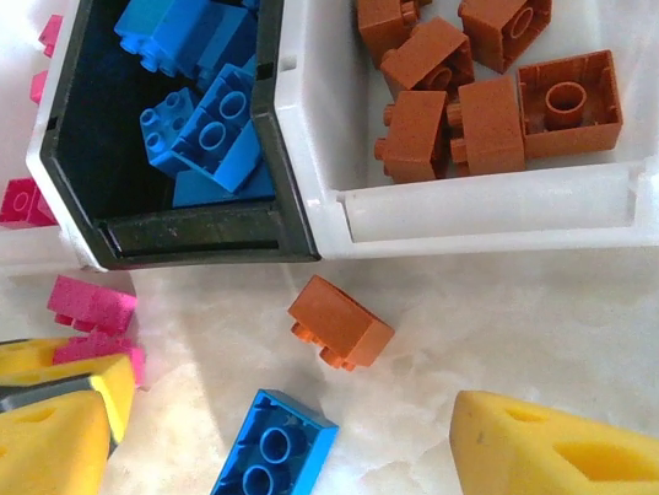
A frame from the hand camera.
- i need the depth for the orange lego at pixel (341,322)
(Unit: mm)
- Around 182 mm
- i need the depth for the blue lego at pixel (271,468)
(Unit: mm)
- Around 187 mm
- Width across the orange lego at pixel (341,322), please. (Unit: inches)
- Around 0.9 in
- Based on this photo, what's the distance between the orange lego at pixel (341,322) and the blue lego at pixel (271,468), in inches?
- Around 2.5 in
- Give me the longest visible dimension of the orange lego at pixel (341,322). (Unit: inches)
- Around 1.6 in
